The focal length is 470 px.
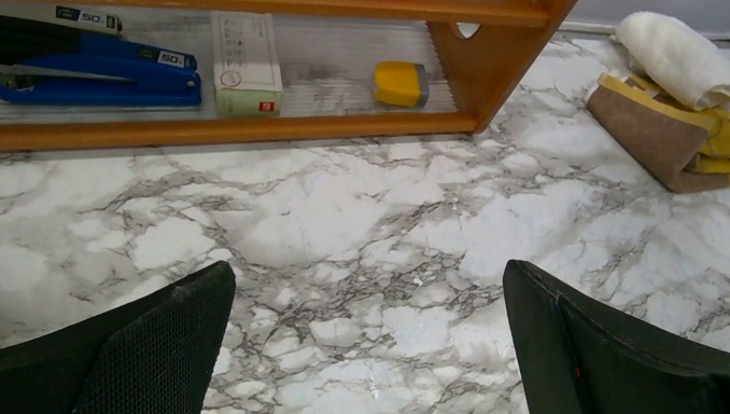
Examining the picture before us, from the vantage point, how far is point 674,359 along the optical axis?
6.9 cm

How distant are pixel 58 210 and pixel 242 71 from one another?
0.178 metres

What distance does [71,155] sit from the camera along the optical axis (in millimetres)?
386

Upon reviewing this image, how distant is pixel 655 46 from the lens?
1.824 ft

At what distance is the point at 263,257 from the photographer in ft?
1.251

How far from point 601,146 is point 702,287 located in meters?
0.185

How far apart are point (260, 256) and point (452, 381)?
0.184 meters

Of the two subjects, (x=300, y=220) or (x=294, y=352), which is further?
(x=300, y=220)

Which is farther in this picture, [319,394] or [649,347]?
[319,394]

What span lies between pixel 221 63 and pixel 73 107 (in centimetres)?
12.6

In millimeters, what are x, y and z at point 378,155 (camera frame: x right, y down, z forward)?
(14, -49, 452)

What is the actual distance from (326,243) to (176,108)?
17.7 centimetres

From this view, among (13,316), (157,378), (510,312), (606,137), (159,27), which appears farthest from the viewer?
(606,137)

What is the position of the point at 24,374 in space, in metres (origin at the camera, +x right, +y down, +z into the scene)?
(-0.047, 0.023, 0.066)

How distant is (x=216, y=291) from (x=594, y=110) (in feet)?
1.757

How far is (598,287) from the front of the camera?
437 millimetres

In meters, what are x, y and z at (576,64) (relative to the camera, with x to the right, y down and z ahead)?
(0.273, -0.184, 0.586)

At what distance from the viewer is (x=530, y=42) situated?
0.370 m

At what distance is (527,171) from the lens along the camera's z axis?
0.483m

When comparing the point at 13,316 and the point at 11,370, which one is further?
the point at 13,316

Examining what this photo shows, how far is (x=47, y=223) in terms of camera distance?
0.358 metres

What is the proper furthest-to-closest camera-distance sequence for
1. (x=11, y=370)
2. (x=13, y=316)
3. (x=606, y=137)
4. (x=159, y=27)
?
(x=606, y=137)
(x=159, y=27)
(x=13, y=316)
(x=11, y=370)

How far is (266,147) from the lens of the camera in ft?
1.409
